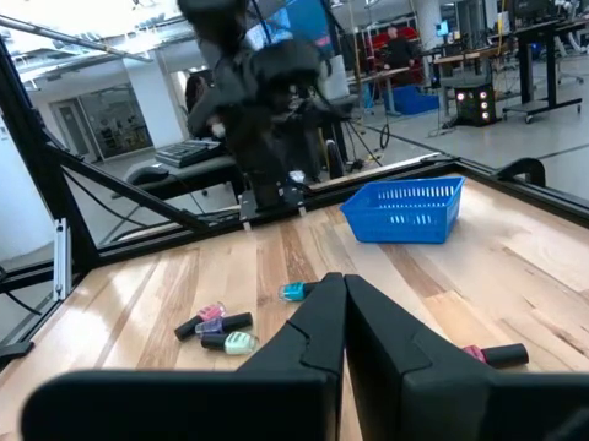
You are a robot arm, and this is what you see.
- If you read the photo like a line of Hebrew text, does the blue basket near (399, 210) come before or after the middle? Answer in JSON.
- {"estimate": "before"}
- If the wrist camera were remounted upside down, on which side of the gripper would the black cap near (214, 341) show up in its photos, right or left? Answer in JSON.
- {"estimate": "right"}
